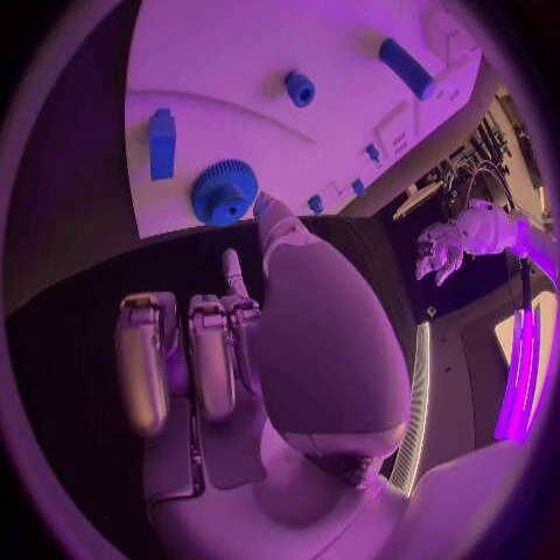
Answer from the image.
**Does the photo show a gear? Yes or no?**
yes

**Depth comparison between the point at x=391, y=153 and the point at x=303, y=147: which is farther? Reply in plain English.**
The point at x=391, y=153, by depth.

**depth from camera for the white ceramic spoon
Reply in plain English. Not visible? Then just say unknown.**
unknown

